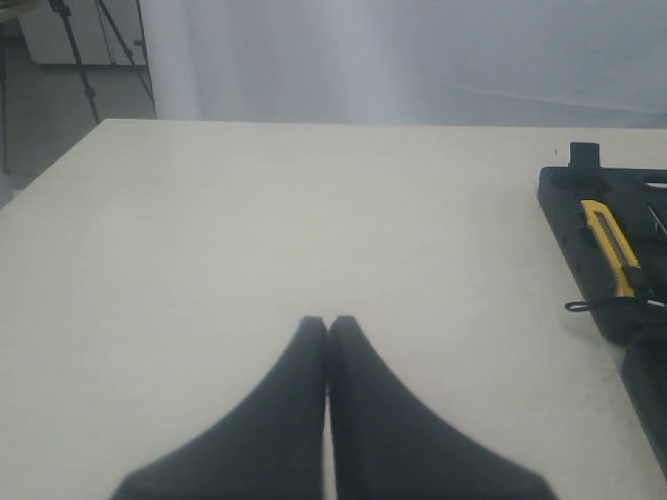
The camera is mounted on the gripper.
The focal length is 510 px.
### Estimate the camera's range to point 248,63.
around 87.9 centimetres

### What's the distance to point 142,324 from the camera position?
around 37.4 centimetres

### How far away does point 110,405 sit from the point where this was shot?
around 31.8 centimetres

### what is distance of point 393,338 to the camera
around 35.5 centimetres

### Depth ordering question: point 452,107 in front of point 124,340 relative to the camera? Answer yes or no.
no

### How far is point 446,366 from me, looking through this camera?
around 33.3 centimetres

